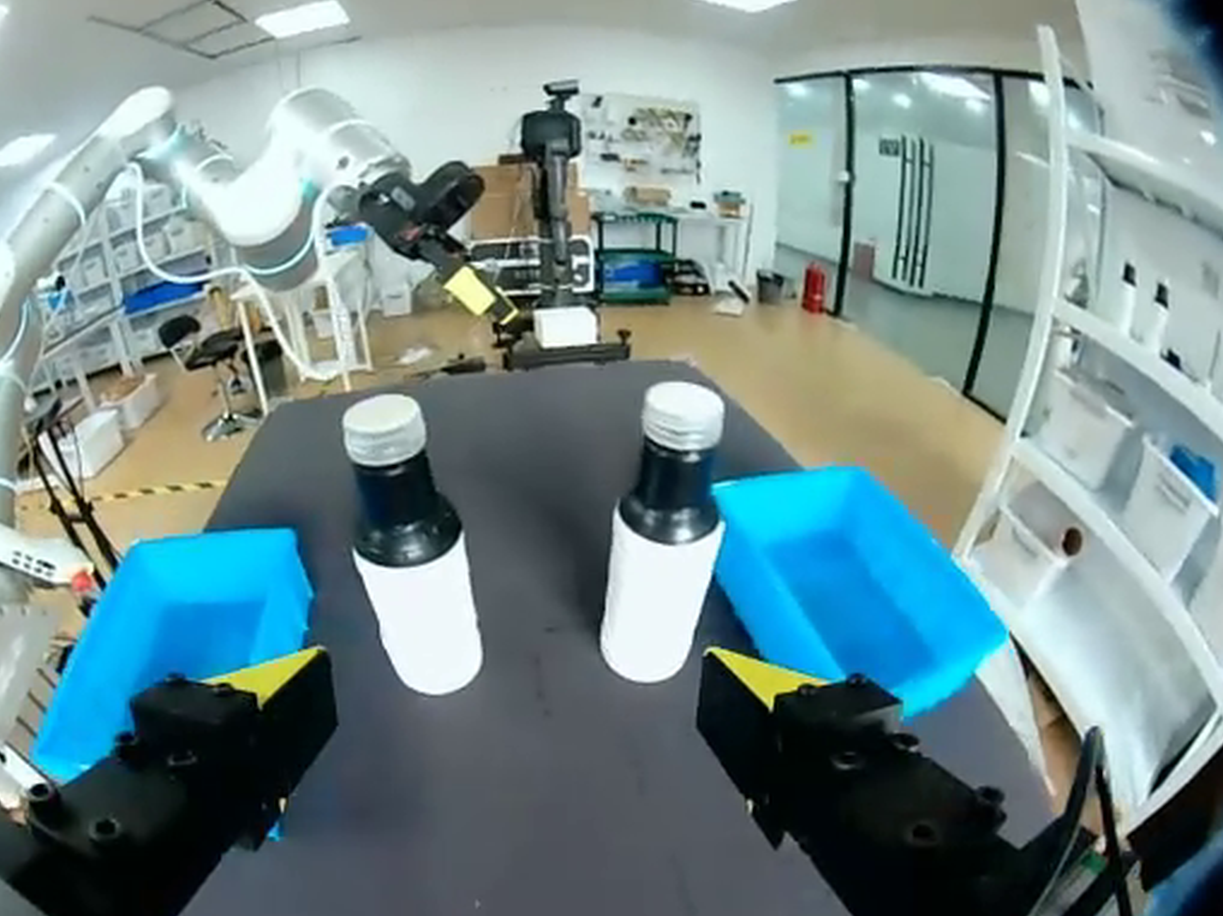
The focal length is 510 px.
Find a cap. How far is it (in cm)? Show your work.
Position in the image: (681, 412)
Edges: (642, 417), (724, 417)
Span in pixels = 724 - 642 = 82 px
Real span ≈ 4.1 cm
Distance = focal length * real span / span in pixels = 510 * 4.1 / 82 = 25.5 cm
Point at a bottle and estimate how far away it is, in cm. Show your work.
Position in the image: (666, 537)
Edges: (615, 527), (720, 538)
Span in pixels = sqrt((720 - 615)^2 + (538 - 527)^2) = 106 px
Real span ≈ 5.9 cm
Distance = focal length * real span / span in pixels = 510 * 5.9 / 106 = 28.4 cm
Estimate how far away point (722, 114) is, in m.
3.55
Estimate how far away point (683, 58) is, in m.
3.22
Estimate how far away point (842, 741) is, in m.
0.06
